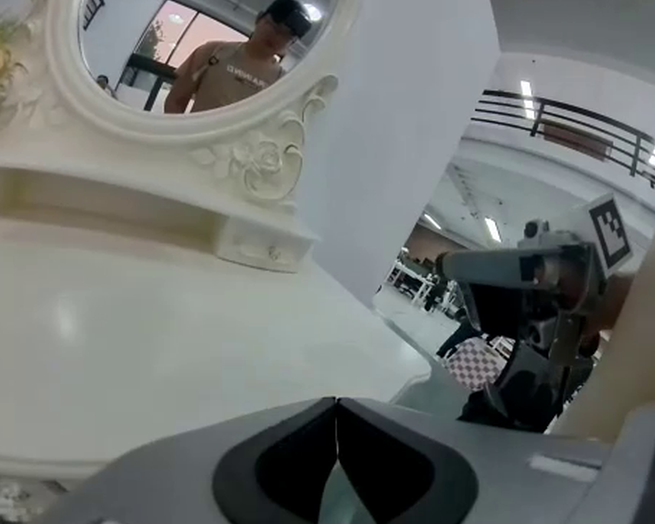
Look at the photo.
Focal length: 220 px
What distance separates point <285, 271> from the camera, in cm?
45.0cm
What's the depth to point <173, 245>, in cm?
32.6cm
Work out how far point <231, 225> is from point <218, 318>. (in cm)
17.7cm
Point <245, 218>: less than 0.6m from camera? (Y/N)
Y
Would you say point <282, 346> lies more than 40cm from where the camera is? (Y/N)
N
